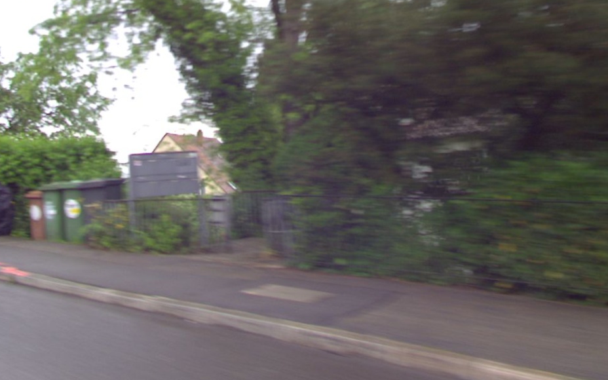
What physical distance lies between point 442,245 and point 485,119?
2063 millimetres

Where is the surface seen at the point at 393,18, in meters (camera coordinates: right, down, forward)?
(0.83, -1.59, 6.27)

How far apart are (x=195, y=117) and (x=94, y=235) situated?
4.46 m

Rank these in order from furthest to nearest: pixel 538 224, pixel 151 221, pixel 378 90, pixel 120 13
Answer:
pixel 120 13 > pixel 151 221 > pixel 378 90 > pixel 538 224

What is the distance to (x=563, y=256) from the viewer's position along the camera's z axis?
6.71 meters

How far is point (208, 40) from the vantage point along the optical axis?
12.4 metres

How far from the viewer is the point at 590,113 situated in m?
7.71

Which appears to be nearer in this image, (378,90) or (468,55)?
(468,55)

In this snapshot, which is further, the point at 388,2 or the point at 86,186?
the point at 86,186

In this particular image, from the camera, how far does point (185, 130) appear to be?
512 inches

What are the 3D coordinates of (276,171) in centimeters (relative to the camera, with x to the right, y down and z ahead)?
(-62, -38, 1369)

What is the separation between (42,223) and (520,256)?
788 cm

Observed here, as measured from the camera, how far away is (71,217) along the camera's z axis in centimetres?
1040

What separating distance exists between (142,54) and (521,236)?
8488 millimetres

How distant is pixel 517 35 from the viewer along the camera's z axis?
626 cm

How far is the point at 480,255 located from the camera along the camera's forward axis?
712cm

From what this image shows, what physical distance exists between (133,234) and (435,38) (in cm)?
530

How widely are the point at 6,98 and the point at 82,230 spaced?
1171cm

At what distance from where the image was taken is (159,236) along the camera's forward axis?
33.0 ft

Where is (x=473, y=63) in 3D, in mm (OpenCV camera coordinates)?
(1748, -1304, 7133)

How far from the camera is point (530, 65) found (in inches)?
287

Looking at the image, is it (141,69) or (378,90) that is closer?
(378,90)

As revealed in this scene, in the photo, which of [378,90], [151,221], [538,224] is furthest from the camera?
[151,221]
